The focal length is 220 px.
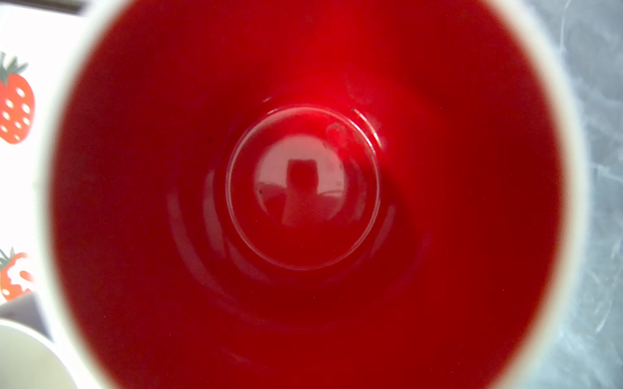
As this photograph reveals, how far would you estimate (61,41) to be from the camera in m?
0.167

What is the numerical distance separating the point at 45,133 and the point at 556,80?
73mm

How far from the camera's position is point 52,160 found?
3.1cm

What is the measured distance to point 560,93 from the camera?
0.032 metres

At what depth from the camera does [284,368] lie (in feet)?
0.200

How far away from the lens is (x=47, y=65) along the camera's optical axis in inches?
6.76

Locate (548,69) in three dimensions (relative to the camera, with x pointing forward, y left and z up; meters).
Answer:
(0.032, -0.036, 0.016)

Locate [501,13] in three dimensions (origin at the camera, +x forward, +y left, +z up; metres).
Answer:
(0.032, -0.029, 0.024)

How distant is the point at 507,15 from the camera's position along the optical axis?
3.2 cm

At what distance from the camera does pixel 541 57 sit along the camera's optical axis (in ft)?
0.106

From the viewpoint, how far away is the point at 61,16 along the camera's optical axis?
0.518ft

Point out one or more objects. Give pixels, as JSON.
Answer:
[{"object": "red-lined cup", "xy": [303, 189]}]
